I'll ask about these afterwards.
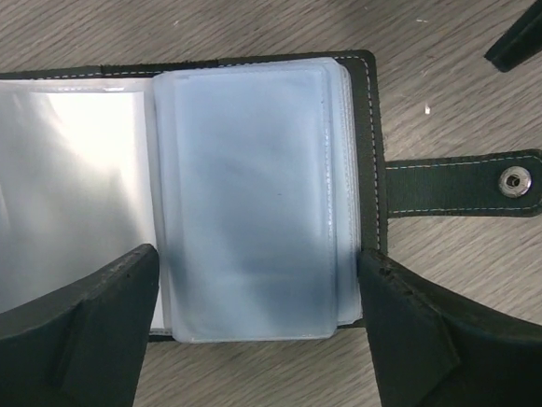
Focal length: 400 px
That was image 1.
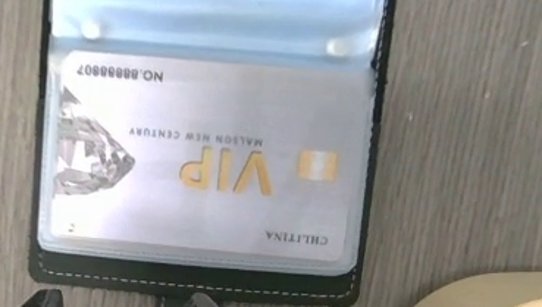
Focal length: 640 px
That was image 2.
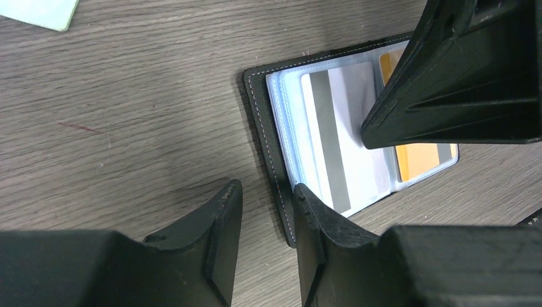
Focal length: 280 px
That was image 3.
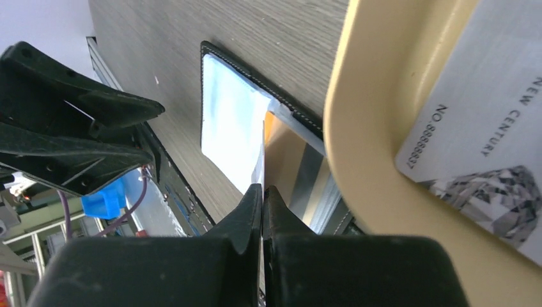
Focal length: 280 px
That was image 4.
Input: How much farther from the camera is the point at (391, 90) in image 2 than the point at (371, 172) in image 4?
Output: 11 cm.
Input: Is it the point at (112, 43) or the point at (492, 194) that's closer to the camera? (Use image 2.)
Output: The point at (112, 43).
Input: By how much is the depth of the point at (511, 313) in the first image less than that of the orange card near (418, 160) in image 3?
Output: 3 cm.
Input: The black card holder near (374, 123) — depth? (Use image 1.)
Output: 15 cm.
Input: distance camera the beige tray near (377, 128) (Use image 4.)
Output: 10 cm.
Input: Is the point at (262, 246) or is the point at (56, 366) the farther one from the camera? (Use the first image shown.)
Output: The point at (262, 246).
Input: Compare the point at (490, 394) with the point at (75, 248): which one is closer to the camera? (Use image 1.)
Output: The point at (490, 394).
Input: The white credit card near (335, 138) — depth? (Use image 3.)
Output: 16 cm.
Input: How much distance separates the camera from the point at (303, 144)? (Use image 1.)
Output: 14 cm.
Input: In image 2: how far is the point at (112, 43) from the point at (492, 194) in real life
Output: 12 cm.
